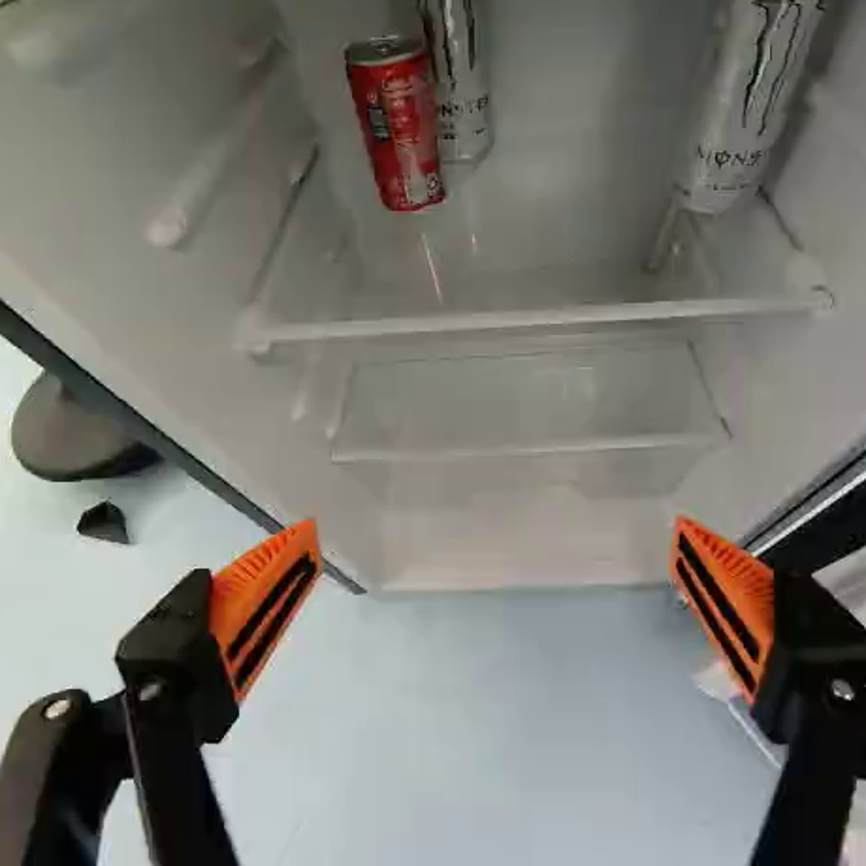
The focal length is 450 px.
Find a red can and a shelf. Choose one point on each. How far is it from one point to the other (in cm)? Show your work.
Red can: pixel (396, 125), depth: about 31.2 cm
Shelf: pixel (529, 317), depth: about 29.7 cm
Difference in the image plane: about 16.6 cm
Depth difference = 31.2 - 29.7 = 1.5 cm
Straight-line distance = sqrt(difference in the image plane^2 + depth difference^2) = sqrt(16.6^2 + 1.5^2) = 16.7 cm
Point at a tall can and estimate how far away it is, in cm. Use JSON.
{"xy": [462, 78], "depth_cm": 35.1}
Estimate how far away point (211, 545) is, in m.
0.642
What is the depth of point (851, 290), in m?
0.271
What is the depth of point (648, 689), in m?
0.521
